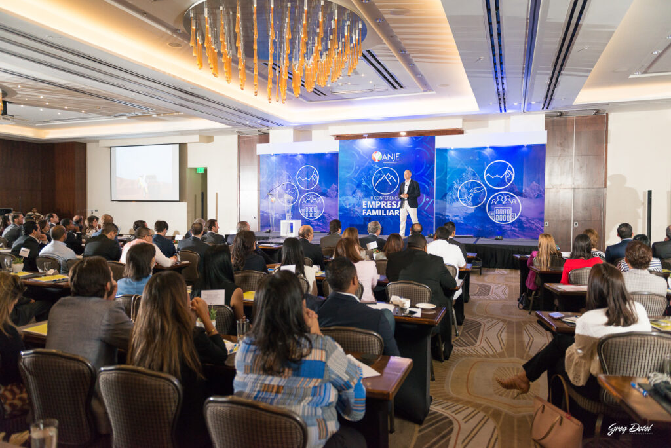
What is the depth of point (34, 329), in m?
3.072
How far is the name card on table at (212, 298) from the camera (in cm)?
319.9
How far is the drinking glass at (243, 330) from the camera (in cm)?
280.9
